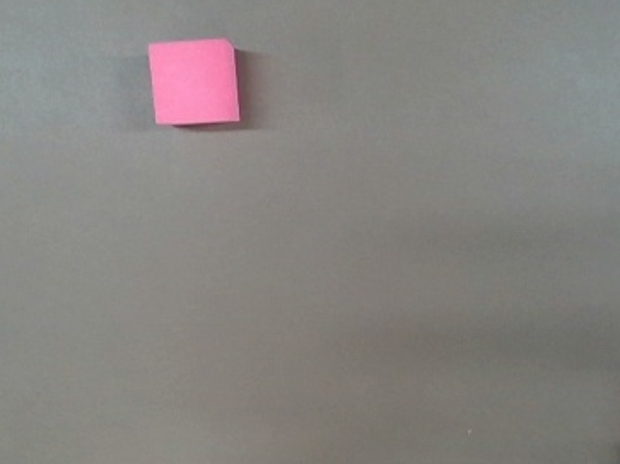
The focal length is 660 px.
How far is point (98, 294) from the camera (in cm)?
59.9
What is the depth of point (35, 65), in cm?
55.7
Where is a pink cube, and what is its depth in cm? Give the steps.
Position in the image: (192, 72)
Opposite edges: (153, 85), (236, 79)
Size in pixels = √((236 − 153)² + (85 − 79)²) = 83 px
True size ≈ 6.4 cm
Distance = focal length × true size / size in pixels = 660 × 6.4 / 83 = 50.9 cm
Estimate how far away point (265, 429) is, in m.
0.62
